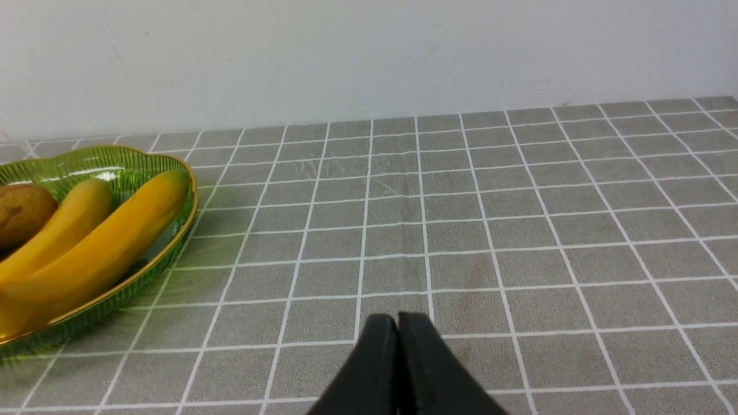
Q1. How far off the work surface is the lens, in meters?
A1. The lens's height over the work surface is 0.240 m.

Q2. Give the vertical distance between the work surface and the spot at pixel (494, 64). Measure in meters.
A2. Measured up from the work surface, the spot at pixel (494, 64) is at 0.055 m.

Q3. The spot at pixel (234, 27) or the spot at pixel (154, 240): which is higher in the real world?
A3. Of the spot at pixel (234, 27) and the spot at pixel (154, 240), the spot at pixel (234, 27) is higher.

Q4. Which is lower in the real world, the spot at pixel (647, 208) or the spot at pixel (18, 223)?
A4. Of the spot at pixel (647, 208) and the spot at pixel (18, 223), the spot at pixel (647, 208) is lower.

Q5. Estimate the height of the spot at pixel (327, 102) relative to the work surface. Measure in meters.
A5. Relative to the work surface, the height of the spot at pixel (327, 102) is 0.026 m.

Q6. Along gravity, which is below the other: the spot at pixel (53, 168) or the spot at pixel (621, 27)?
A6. The one that's lower is the spot at pixel (53, 168).

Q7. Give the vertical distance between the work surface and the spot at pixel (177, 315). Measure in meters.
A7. Relative to the work surface, the height of the spot at pixel (177, 315) is 0.000 m.

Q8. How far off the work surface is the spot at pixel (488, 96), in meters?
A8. Relative to the work surface, the height of the spot at pixel (488, 96) is 0.019 m.

